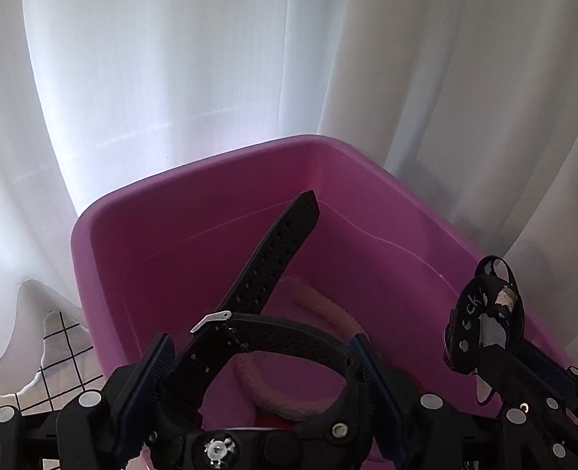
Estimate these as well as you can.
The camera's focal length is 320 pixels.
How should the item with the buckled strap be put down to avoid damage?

Lower it gently, don't drop it.

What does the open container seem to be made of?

It seems to be made of smooth, molded plastic.

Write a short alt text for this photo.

A black gripper and a black strap with a buckle are seen above a pinkish-purple tub in front of pale curtains.

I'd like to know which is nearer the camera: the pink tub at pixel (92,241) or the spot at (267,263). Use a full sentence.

In the comparison between the pink tub at pixel (92,241) and the spot at (267,263), the closer to the camera is the spot at (267,263).

